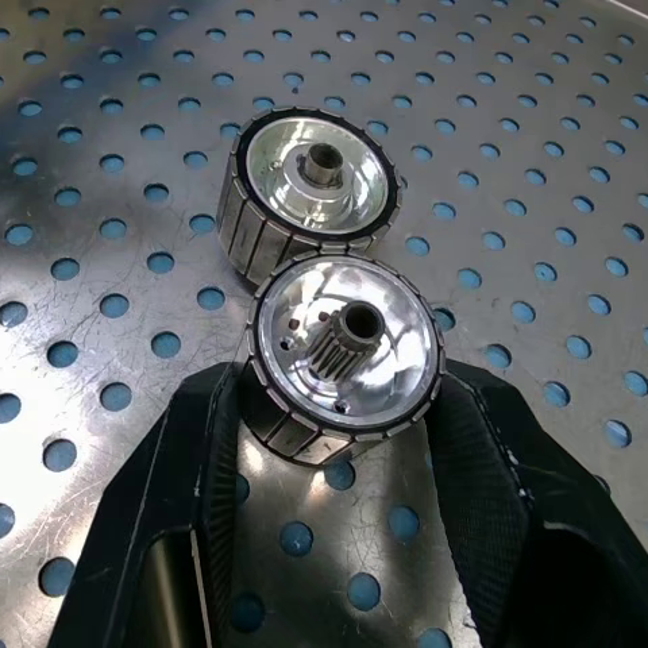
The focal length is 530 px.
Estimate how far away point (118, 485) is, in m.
0.067
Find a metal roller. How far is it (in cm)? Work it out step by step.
Location: (309, 182)
Edge pixels: (218, 211), (388, 158)
Span in the image = sqrt((388 - 218)^2 + (211 - 158)^2) = 178 px
True span ≈ 3.7 cm
Distance = focal length * true span / span in the image = 530 * 3.7 / 178 = 11.0 cm
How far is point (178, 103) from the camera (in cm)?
14.8
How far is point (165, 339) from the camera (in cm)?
11.3
